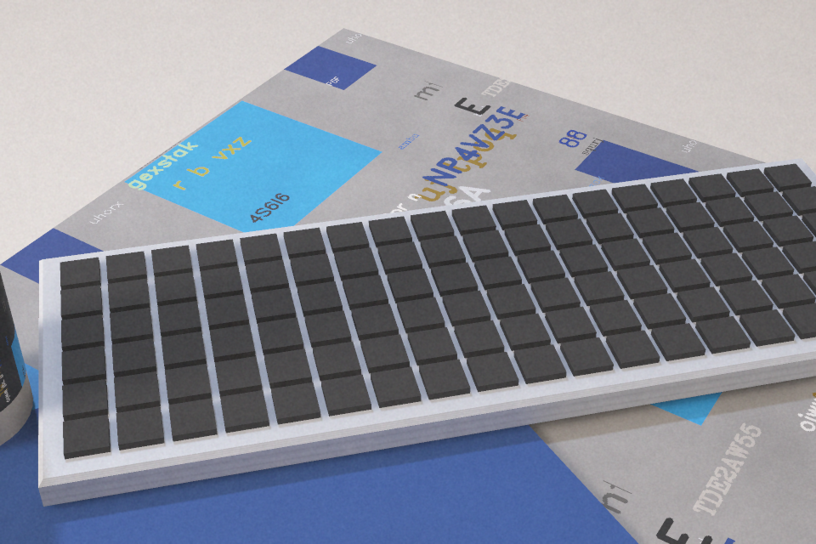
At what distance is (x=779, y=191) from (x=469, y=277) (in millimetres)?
161

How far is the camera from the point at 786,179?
1.846ft

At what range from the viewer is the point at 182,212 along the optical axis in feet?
1.873

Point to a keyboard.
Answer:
(419, 325)

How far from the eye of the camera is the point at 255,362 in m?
0.465

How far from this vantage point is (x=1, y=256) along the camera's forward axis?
1.727 metres

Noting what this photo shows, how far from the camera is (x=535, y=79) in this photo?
212.1cm

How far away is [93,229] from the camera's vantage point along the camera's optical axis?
56.1 centimetres

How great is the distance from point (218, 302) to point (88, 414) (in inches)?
2.91

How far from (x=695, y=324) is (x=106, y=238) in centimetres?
26.5

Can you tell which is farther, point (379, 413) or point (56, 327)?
point (56, 327)

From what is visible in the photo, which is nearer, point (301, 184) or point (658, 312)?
point (658, 312)

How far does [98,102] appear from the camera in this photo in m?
2.053

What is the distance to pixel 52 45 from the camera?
7.238 feet

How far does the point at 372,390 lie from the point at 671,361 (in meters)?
0.117

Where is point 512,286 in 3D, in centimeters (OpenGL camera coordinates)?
(4.3, -0.6, -50.1)

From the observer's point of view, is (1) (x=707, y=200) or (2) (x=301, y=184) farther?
(2) (x=301, y=184)

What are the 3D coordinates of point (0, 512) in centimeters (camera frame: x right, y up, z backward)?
(-14.4, -8.5, -42.9)
